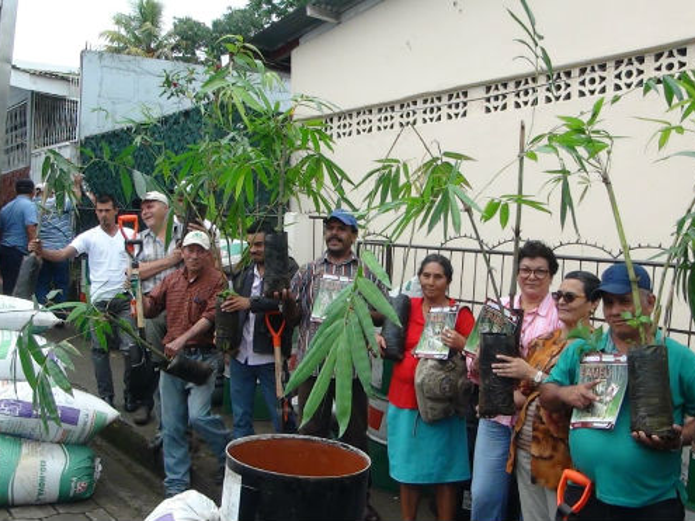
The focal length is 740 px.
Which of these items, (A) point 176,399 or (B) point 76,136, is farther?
(B) point 76,136

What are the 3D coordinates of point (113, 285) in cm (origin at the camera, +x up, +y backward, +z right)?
(-20, -587, -187)

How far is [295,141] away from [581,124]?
1541 mm

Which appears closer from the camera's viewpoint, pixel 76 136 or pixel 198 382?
pixel 198 382

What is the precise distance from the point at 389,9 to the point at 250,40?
2.39 metres

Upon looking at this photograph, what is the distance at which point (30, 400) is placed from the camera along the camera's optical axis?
177 inches

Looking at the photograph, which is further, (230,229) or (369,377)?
(230,229)

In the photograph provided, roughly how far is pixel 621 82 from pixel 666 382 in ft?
12.6

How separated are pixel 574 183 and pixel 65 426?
4024 millimetres

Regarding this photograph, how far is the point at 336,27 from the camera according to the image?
28.0 ft

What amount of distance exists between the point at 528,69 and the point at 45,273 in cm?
562

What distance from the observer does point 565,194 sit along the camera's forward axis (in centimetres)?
259

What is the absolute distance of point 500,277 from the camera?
5325 mm

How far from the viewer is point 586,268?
208 inches

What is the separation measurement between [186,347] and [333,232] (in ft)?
3.86

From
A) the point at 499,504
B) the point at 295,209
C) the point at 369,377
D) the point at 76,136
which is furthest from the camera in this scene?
the point at 76,136

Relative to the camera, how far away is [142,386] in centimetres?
494

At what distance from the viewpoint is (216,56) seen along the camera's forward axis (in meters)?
4.20

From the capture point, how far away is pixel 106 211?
5981mm

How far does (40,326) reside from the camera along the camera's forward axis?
195 inches

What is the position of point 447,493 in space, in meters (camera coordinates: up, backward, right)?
(-1.27, -4.07, 0.54)

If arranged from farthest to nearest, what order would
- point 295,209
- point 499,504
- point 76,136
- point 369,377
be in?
1. point 76,136
2. point 295,209
3. point 499,504
4. point 369,377

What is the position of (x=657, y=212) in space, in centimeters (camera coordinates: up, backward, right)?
(34, -531, 220)
